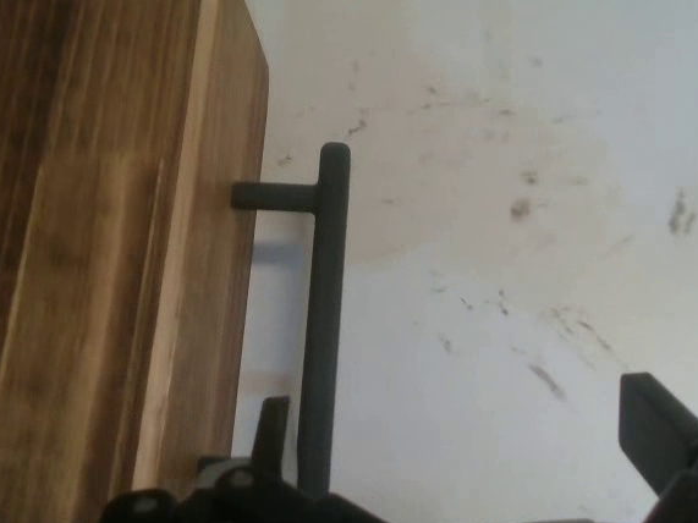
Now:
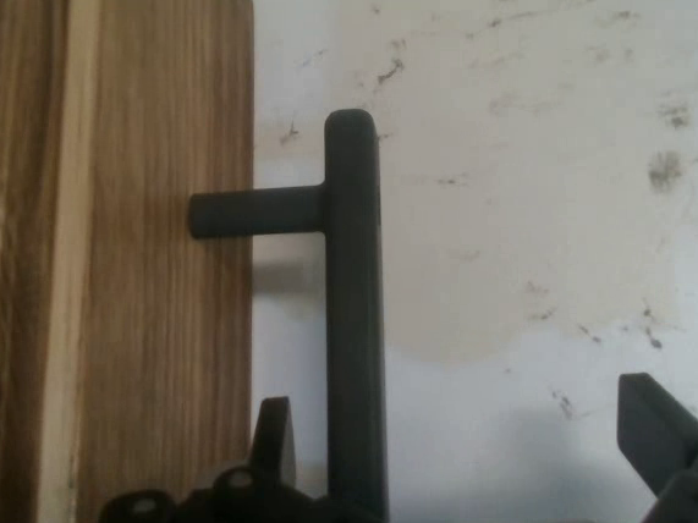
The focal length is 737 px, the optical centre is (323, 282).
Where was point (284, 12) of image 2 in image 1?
[293, 71]
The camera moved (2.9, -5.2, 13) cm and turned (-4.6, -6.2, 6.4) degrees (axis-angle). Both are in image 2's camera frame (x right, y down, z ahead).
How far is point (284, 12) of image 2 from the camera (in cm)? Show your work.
In image 1: (293, 71)
Lens distortion: small
Corrected for the turn = (293, 71) rotated by (4.6, 6.2, -6.4) degrees = (346, 6)
Shift in x = 346 − 284 = 62 px
Pixels from centre = 346 − 323 = 23 px
Depth = (focal length × move right − pixels from centre × move ahead) ÷ shift = (737 × 2.9 − 23 × 13) ÷ 62 = (2137.3 − 299) ÷ 62 = 1838.3 ÷ 62 = 29.6 cm
